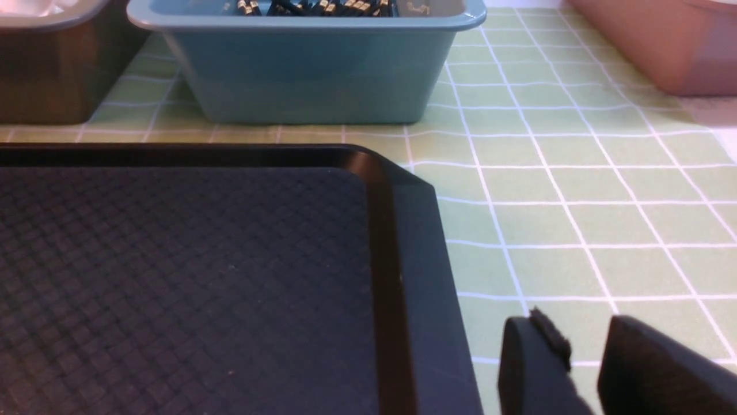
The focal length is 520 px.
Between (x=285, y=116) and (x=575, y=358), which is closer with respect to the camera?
(x=575, y=358)

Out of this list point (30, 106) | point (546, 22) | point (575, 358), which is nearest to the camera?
point (575, 358)

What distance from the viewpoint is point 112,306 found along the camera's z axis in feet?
0.877

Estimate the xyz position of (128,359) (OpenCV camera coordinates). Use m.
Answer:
(-0.115, 0.066, 0.242)

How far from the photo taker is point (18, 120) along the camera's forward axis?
0.376 metres

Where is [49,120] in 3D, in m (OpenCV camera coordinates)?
(-0.239, -0.071, 0.381)

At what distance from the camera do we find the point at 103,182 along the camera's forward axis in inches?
13.54

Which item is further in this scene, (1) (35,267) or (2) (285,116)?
(2) (285,116)

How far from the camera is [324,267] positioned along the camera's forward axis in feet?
0.925

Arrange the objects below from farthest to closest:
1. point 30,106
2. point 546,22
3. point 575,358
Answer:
point 546,22 > point 30,106 > point 575,358

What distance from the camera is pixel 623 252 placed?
11.47 inches

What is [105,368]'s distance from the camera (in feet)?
0.785

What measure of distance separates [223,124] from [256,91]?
0.151ft

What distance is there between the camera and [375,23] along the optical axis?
1.056ft

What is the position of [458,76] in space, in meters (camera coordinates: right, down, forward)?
(0.069, -0.123, 0.457)

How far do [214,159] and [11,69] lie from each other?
0.476 feet

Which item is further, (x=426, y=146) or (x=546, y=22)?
(x=546, y=22)

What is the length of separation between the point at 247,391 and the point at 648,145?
0.309 meters

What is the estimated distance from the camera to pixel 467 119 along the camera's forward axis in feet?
1.328

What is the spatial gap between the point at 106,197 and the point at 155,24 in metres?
0.112

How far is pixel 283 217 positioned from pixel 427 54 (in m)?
0.146

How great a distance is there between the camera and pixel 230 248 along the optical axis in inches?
11.66

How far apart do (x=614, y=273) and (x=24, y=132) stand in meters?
0.401
